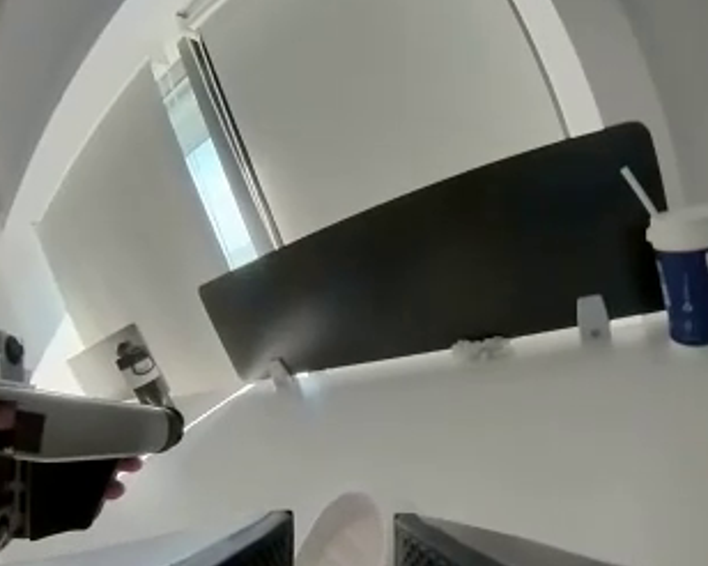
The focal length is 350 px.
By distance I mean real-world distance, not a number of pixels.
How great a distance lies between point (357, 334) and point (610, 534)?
44.1cm

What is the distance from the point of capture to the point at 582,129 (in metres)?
0.500

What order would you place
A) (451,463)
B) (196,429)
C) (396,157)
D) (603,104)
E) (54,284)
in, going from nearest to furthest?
(451,463), (603,104), (196,429), (396,157), (54,284)

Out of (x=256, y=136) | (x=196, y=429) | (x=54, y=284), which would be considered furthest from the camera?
(x=54, y=284)

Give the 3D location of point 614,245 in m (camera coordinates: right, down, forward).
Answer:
(0.316, -0.055, 0.375)

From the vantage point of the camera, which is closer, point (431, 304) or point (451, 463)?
point (451, 463)

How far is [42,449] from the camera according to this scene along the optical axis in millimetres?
110

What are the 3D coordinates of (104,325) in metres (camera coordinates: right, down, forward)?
(-1.131, 0.162, 1.359)

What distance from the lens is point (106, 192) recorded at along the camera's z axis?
3.609 ft

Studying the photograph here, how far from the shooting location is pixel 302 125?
0.799 m

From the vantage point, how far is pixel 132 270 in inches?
45.08

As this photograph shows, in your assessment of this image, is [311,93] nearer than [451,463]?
No

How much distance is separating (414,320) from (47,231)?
1.887m

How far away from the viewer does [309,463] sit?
0.392 metres

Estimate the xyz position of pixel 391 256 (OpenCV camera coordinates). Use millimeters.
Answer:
(55, -39, 505)

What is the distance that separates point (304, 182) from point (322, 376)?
18.44 inches

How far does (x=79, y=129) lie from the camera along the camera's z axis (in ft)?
3.412

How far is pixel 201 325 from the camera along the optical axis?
1051 mm

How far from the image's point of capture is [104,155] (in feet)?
3.478

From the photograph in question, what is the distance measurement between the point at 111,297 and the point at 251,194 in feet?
2.838

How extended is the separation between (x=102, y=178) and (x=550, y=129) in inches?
53.80

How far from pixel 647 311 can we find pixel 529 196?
21.2 centimetres

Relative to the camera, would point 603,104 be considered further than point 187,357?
No
